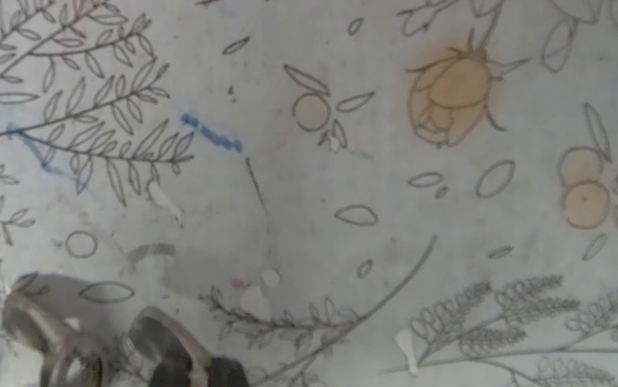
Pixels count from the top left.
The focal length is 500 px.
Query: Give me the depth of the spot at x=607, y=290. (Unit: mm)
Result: 133 millimeters
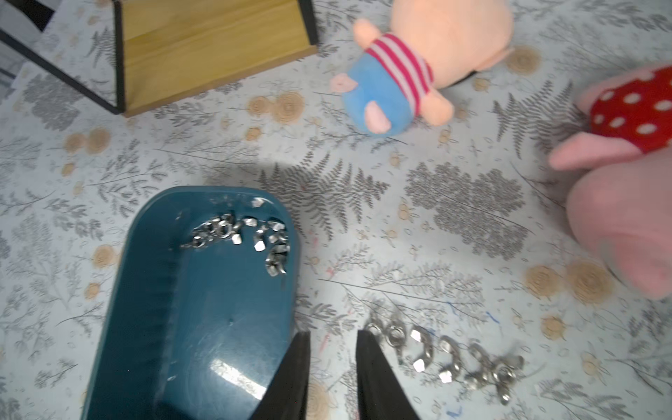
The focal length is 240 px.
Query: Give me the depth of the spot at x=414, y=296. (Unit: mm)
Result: 238 millimeters
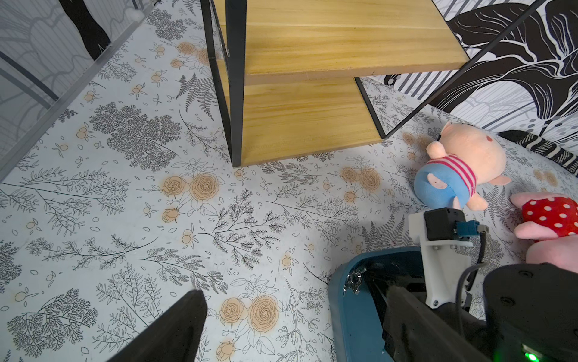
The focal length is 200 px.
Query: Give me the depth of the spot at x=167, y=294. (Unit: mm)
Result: 242 millimeters
